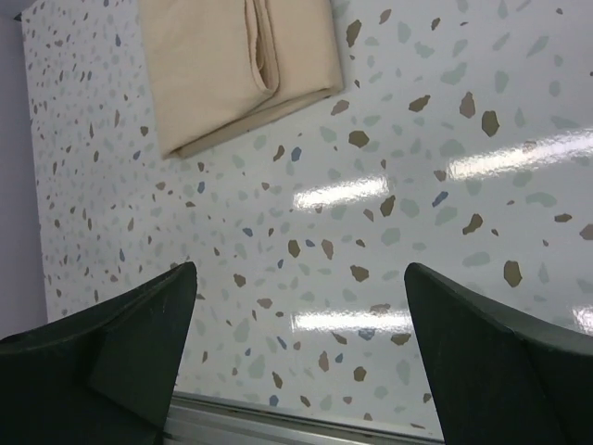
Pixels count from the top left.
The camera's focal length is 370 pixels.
Depth check: which is nearer the camera, the rail @ column 306, row 426 or the point at column 545, row 32? Reply in plain English.
The point at column 545, row 32 is in front.
